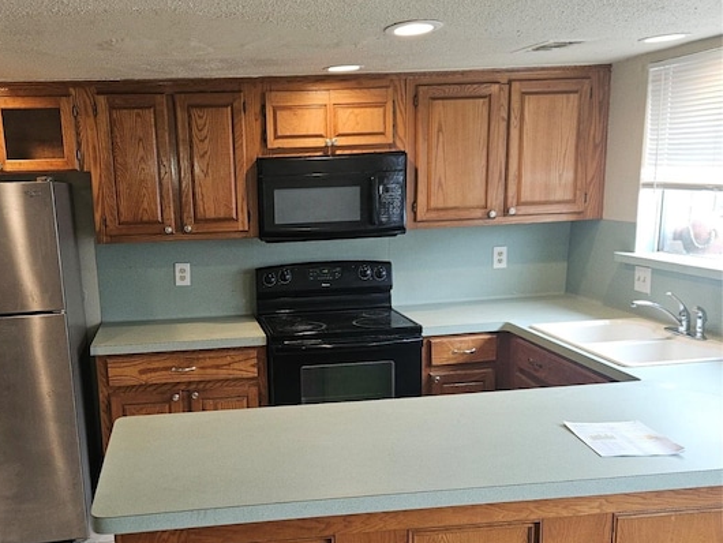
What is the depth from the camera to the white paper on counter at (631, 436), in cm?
182.7
